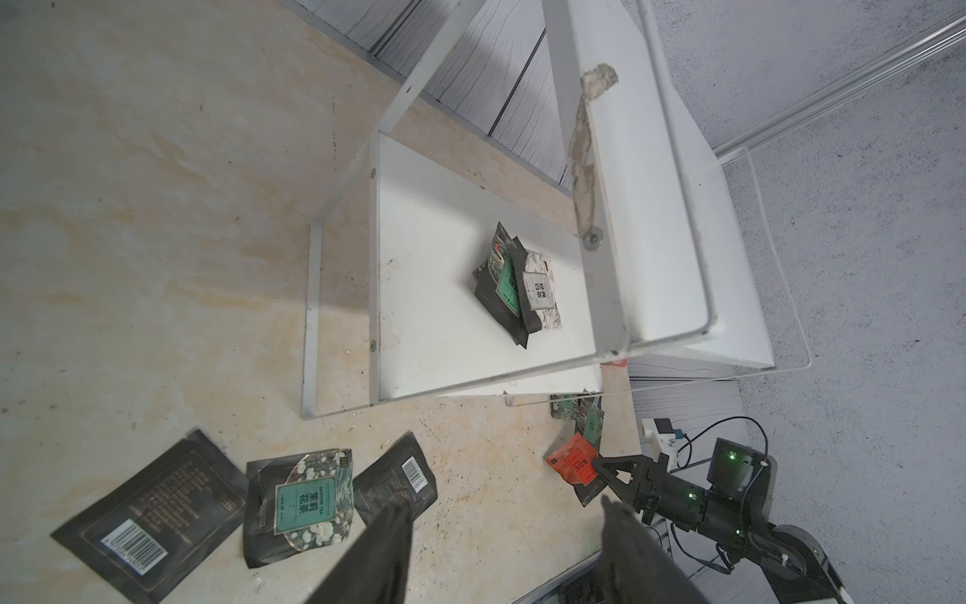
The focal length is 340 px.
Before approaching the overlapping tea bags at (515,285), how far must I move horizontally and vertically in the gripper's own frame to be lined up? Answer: 0.020m to the right and 0.030m down
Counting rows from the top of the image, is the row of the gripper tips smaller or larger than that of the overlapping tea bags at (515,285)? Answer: Larger
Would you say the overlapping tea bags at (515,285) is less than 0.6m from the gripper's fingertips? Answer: Yes
